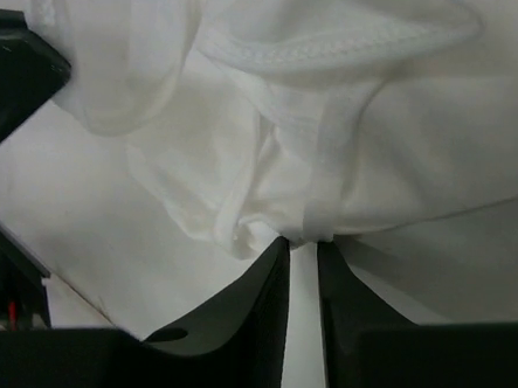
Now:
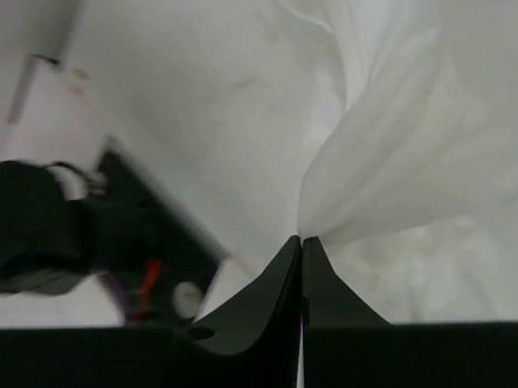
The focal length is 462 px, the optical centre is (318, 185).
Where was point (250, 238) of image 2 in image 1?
[56, 243]
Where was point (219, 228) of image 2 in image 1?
[39, 242]
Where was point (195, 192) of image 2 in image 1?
[17, 213]
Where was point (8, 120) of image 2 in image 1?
out of view
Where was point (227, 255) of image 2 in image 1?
[51, 267]
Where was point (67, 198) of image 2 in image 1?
moved
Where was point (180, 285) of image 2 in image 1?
[32, 313]
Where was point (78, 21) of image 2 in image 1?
out of view
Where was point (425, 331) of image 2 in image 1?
on the gripper
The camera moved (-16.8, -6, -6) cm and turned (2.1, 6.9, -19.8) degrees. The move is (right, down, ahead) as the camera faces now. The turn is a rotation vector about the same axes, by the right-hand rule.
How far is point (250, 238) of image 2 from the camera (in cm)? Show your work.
Match in image 1: (56, 243)
Lens distortion: small
Without the rotation = (56, 243) rotated by (-2.1, -6.9, 19.8) degrees = (-31, 155)
Shift in x = -31 - 250 = -281 px
Pixels from centre = -31 - 318 = -349 px
Depth = (focal length × move right - pixels from centre × move ahead) / shift = (462 × (-16.8) - (-349) × (-6)) / (-281) = (-7761.6 - 2094) / (-281) = -9855.6 / (-281) = 35.1 cm
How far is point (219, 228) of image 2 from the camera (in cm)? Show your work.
Match in image 1: (39, 242)
Lens distortion: small
Without the rotation = (39, 242) rotated by (-2.1, -6.9, 19.8) degrees = (-49, 148)
Shift in x = -49 - 219 = -268 px
Pixels from centre = -49 - 318 = -367 px
Depth = (focal length × move right - pixels from centre × move ahead) / shift = (462 × (-16.8) - (-367) × (-6)) / (-268) = (-7761.6 - 2202) / (-268) = -9963.6 / (-268) = 37.2 cm
